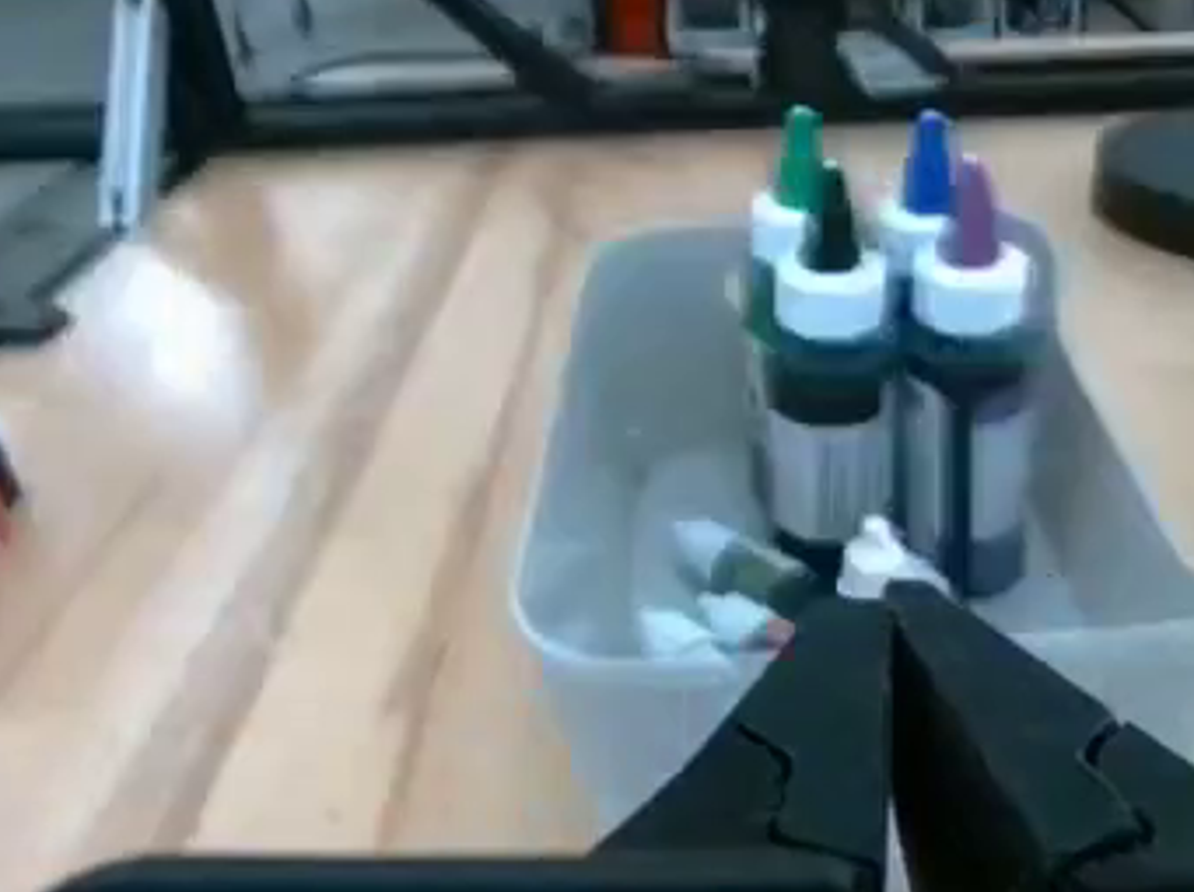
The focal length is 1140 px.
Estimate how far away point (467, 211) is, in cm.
61.2
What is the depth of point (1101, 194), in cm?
55.8
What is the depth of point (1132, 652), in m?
0.198
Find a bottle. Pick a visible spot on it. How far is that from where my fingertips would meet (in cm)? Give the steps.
Where the fingertips would meet: pixel (883, 624), depth ≈ 10.9 cm
Bottle: pixel (971, 341), depth ≈ 27.7 cm
Ahead = object depth - fingertip depth = 27.7 - 10.9 = 16.8 cm
Right of the fingertips ≈ 3.8 cm
Down from the fingertips ≈ -4.0 cm
Straight-line distance = √(ahead² + right² + down²) = √(16.8² + 3.8² + (-4.0)²) = 17.7 cm
